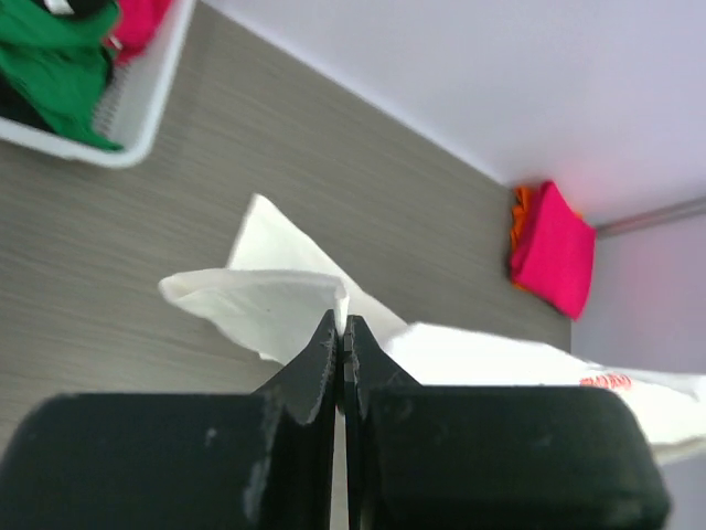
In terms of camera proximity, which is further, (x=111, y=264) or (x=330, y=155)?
(x=330, y=155)

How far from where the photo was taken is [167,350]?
0.507 meters

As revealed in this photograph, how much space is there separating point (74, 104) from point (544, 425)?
552 millimetres

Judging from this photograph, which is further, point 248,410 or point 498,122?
point 498,122

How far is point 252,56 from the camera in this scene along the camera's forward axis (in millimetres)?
645

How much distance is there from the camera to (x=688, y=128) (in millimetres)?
700

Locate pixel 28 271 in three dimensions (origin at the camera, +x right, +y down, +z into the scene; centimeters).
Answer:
(-34.3, 0.4, 45.0)

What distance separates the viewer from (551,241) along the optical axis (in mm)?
869

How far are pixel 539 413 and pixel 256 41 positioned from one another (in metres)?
0.733

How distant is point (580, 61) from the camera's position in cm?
62.1

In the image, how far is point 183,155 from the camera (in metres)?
0.561

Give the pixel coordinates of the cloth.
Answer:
(265,309)

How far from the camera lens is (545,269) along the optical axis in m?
0.853

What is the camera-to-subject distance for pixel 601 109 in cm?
69.5

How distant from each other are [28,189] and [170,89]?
0.214 meters

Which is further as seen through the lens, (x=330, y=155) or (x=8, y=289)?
(x=330, y=155)

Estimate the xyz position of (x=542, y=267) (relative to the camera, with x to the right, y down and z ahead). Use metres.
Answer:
(0.369, 0.001, 0.847)

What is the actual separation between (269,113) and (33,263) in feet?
1.190
